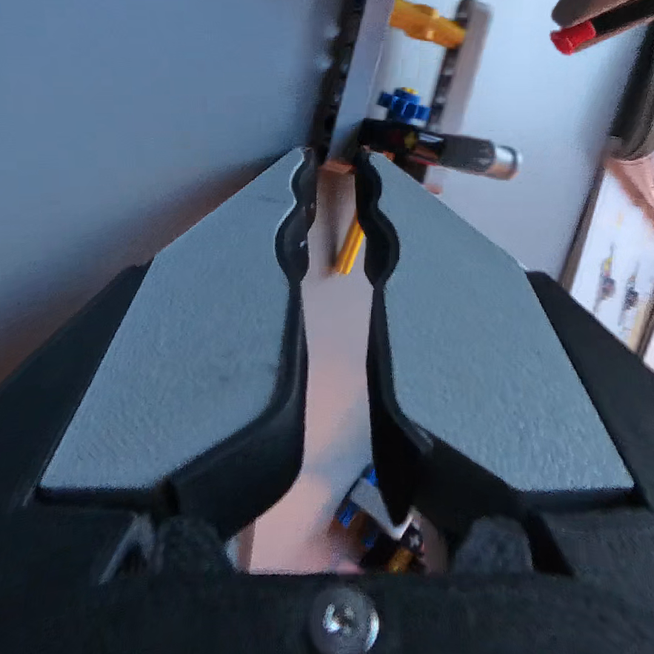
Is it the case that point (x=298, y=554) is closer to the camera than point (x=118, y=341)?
no
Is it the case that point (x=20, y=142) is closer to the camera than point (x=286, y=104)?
yes
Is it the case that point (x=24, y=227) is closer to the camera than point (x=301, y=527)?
yes
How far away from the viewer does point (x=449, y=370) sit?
about 8.0 centimetres
